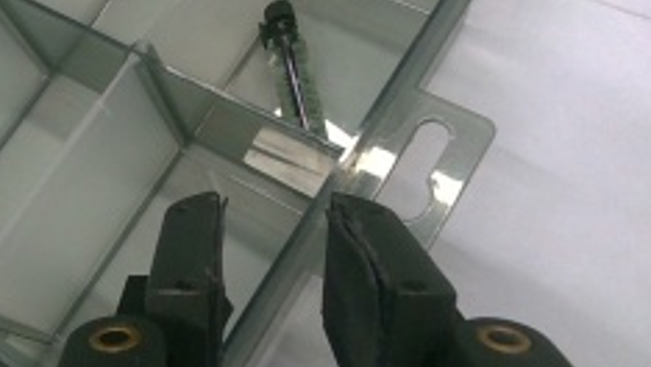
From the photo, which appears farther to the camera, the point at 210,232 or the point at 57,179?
the point at 57,179

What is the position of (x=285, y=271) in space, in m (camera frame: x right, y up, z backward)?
(-0.006, -0.013, -0.090)

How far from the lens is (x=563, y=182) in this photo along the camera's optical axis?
0.153 metres

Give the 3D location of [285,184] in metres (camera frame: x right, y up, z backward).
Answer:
(-0.010, 0.000, -0.151)

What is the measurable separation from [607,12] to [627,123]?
0.103ft

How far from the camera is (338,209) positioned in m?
0.098

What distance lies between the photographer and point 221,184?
15.3cm

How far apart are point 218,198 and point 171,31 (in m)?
0.048

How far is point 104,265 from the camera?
0.476 feet

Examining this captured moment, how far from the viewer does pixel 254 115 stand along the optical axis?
12.0 centimetres

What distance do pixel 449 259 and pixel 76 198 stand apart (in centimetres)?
8.6

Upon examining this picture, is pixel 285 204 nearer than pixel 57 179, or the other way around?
pixel 57 179

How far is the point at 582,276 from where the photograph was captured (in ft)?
0.473

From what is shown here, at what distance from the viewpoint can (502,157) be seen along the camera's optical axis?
156 mm

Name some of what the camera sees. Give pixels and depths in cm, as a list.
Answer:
- dark metal screw [293,70]: 15.9 cm

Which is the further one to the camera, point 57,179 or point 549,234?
point 549,234

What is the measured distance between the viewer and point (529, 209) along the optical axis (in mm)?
150
